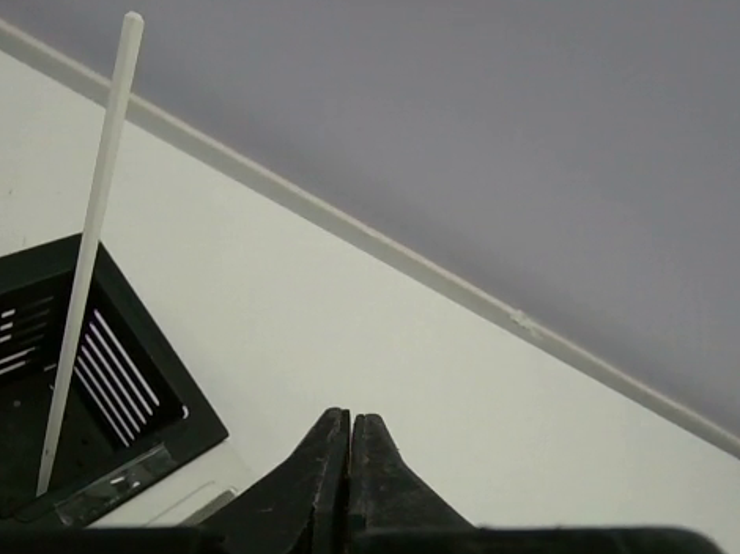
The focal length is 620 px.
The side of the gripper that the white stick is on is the left.
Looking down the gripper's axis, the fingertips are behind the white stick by 15.4 cm.
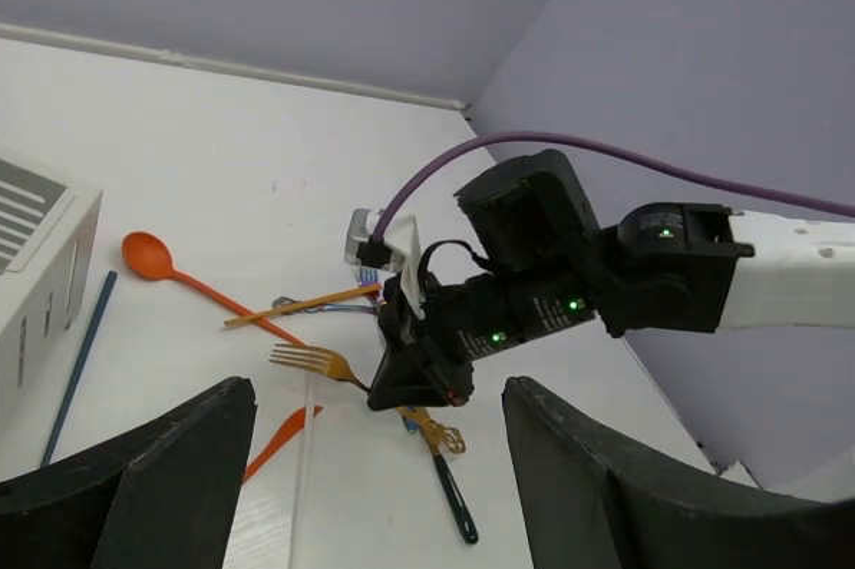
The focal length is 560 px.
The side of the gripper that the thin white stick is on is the left.
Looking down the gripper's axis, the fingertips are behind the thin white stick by 19.3 cm.
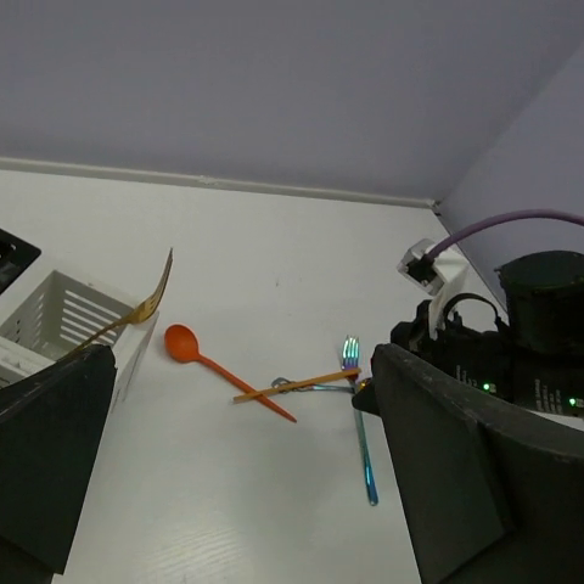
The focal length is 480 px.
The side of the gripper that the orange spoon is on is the left.
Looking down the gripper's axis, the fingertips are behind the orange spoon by 21.4 cm.
